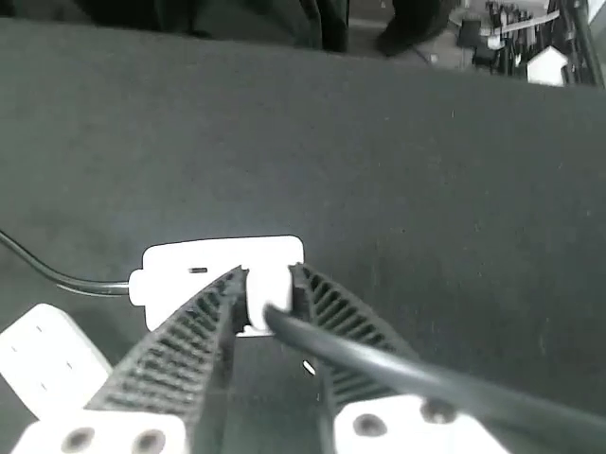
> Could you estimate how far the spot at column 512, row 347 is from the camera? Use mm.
The spot at column 512, row 347 sits about 196 mm away.
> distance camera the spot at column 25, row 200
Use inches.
9.7 in or so.
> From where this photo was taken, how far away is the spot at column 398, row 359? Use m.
0.086 m, roughly.
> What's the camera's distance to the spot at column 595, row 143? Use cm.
The camera is 24.7 cm from the spot at column 595, row 143.
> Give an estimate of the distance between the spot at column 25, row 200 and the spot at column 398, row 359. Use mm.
I'd say 241 mm.
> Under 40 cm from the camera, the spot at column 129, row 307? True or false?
true
